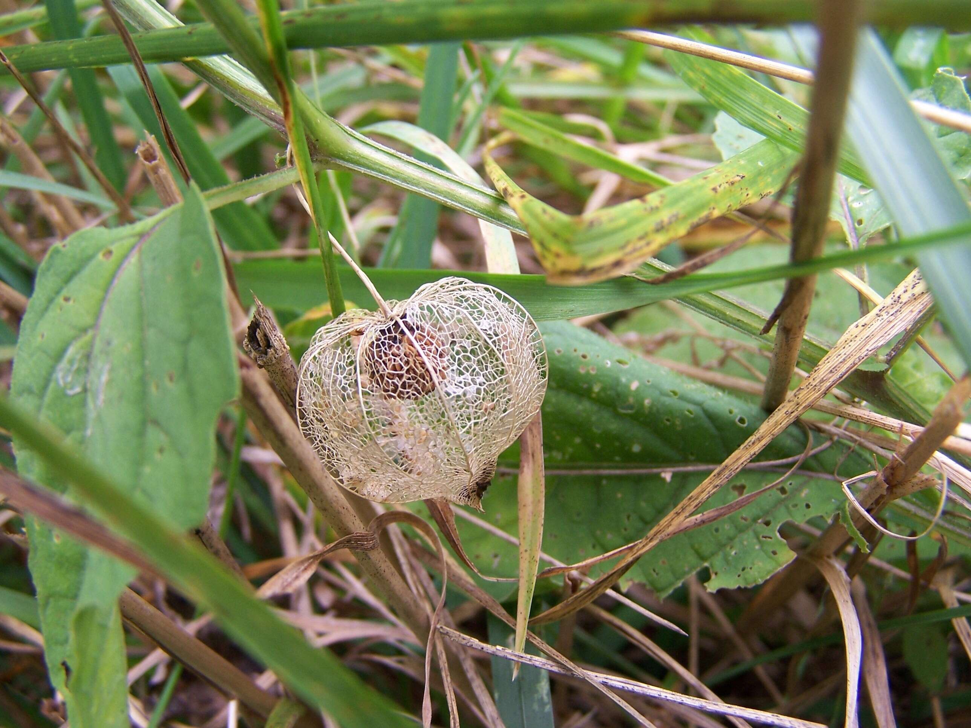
Let's figure out how wide the blade of grass crossing husk seen at [528, 522] is.
Answer:
0.3 cm
Hey, how wide's the brown dried berry?
Answer:
1.1 cm
How wide should I open the fingers to get around the dried physalis husk seen at [421, 392]?
A: 6.6 cm
B: 3.3 cm
Answer:
B
teleop here, will the broad green leaf seen at [651, 434] fit between the pads at 7.4 cm open?
A: No
B: Yes
Answer:
B
Camera-to-dried physalis husk seen at [421, 392] range?
A: 10.8 cm
B: 22.4 cm
Answer:
A
i need the depth for the broad green leaf seen at [651, 434]
A: 14.4 cm
B: 6.7 cm
C: 67.4 cm
D: 31.2 cm
Answer:
A
